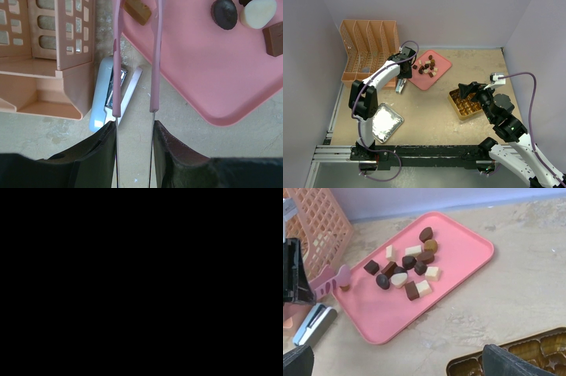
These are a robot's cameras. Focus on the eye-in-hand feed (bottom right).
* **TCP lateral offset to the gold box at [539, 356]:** 19.0 cm to the right.
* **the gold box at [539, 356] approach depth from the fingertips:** 12.5 cm.
